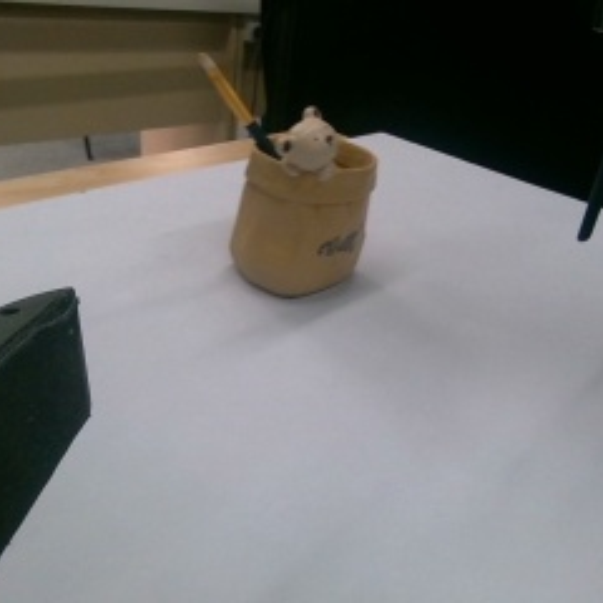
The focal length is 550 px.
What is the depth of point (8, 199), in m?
0.43
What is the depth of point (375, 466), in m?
0.22
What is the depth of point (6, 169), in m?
2.19
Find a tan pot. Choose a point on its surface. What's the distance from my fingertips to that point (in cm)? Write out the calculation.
Where the fingertips would meet: at (346, 311), depth: about 11.2 cm
Tan pot: at (300, 217), depth: about 29.9 cm
Ahead = object depth - fingertip depth = 29.9 - 11.2 = 18.7 cm
Right of the fingertips: about -0.9 cm
Down from the fingertips: about -4.8 cm
Straight-line distance = sqrt(ahead^2 + right^2 + down^2) = sqrt(18.7^2 + (-0.9)^2 + (-4.8)^2) = 19.3 cm
